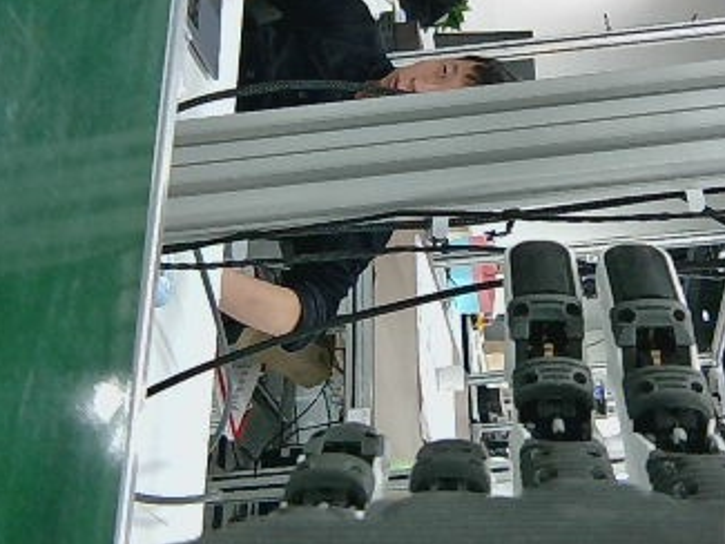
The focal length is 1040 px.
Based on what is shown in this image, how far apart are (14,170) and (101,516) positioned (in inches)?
4.03

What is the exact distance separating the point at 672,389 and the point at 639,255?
45 mm

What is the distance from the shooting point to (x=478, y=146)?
20.74 inches

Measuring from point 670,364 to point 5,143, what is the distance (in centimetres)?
16.9

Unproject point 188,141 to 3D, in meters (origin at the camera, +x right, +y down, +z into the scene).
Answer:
(-0.092, -0.070, 0.560)

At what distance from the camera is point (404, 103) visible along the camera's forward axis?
54.4 cm

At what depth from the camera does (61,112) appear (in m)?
0.298

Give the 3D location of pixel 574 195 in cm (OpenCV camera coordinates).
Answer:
(10.8, -3.9, 52.1)

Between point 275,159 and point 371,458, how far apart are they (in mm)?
344

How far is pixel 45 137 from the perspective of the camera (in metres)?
0.288

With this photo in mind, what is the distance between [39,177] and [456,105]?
0.295 m

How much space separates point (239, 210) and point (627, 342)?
0.348 metres

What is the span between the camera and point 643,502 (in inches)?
4.03

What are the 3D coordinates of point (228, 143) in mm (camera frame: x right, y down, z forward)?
(-70, -68, 550)

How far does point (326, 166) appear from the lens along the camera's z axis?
0.539m

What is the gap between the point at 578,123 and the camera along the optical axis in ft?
1.704

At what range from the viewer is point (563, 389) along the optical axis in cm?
21.0

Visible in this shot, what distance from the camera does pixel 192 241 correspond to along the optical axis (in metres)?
0.557
